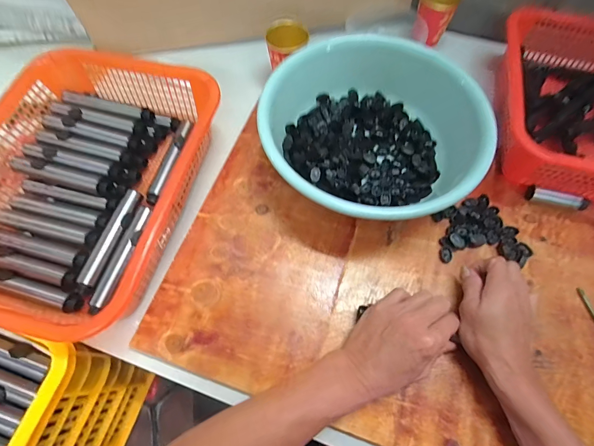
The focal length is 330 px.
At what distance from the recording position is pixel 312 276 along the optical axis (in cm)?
43.3

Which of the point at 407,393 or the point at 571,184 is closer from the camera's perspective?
the point at 407,393

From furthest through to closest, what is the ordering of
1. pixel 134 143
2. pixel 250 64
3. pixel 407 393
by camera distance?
pixel 250 64, pixel 134 143, pixel 407 393

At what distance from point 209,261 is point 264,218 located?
0.096 metres

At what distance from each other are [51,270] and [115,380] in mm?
204

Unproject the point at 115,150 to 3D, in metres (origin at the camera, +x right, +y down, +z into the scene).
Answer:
(-0.264, -0.106, 0.476)

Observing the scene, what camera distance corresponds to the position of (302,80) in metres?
0.485

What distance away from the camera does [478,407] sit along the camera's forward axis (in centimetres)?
37.2

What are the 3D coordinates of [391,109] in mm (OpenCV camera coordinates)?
(154, -186, 535)

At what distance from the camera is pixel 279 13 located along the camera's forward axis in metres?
0.591

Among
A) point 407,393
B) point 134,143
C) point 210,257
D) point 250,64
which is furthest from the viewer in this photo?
point 250,64

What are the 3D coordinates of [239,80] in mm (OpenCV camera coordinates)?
(-107, -265, 612)

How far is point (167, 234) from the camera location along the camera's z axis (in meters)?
0.441

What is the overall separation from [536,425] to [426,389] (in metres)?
0.103

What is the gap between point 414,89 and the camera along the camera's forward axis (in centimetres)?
50.6

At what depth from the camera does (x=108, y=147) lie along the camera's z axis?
0.478m

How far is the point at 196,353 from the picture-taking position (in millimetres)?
394

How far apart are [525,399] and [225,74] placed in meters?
0.656

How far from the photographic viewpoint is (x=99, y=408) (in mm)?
484

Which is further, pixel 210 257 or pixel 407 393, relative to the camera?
pixel 210 257

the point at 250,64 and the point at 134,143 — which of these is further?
the point at 250,64

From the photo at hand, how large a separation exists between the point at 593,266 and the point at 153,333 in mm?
584

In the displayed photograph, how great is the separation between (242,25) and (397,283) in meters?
0.543
